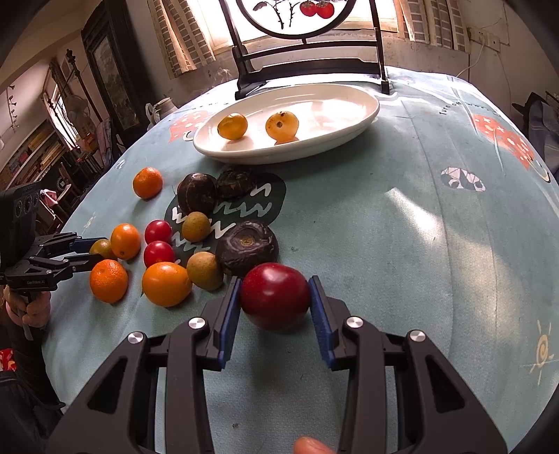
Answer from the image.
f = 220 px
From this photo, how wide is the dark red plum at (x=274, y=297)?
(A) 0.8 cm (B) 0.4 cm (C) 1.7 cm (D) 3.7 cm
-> D
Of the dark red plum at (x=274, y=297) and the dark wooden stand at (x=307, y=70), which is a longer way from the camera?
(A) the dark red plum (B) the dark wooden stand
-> B
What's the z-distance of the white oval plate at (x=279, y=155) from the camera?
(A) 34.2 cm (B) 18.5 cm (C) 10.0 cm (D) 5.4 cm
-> B
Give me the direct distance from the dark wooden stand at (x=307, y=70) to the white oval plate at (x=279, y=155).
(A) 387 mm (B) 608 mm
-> A
